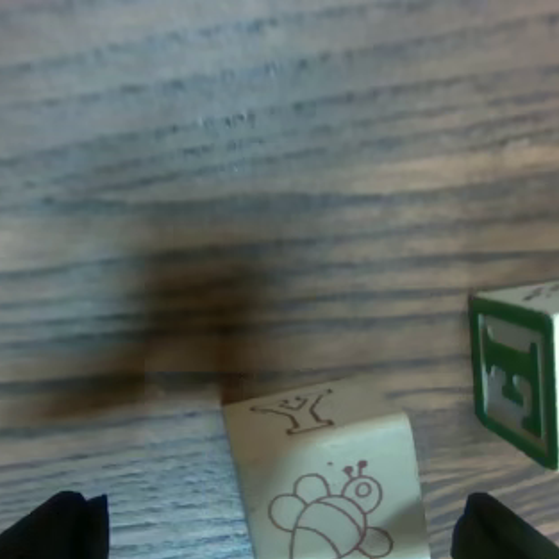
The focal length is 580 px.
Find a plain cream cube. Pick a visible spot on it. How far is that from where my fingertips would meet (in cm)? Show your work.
Where the fingertips would meet: at (254, 528), depth ≈ 9.5 cm
Plain cream cube: at (324, 454), depth ≈ 9.6 cm
Ahead = object depth − fingertip depth = 9.6 − 9.5 = 0.1 cm
Right of the fingertips ≈ 1.1 cm
Down from the fingertips ≈ -1.2 cm
Straight-line distance = √(ahead² + right² + down²) = √(0.1² + 1.1² + (-1.2)²) = 1.6 cm
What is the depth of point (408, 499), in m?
0.099
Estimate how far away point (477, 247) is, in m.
0.126
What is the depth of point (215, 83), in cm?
11.4
